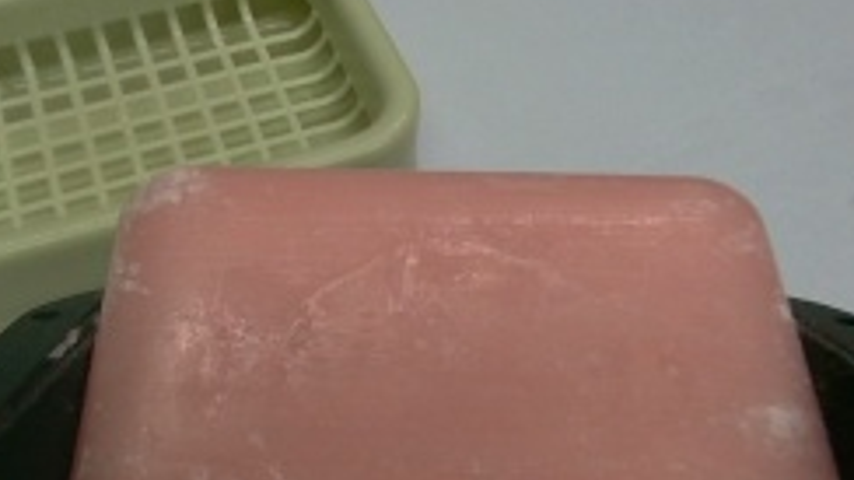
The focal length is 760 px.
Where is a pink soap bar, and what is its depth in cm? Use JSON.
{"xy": [453, 436], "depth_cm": 6.4}
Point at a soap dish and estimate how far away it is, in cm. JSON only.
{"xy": [64, 82], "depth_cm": 19.8}
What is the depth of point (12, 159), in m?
0.182
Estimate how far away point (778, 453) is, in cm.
6.5
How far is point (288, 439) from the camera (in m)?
0.064
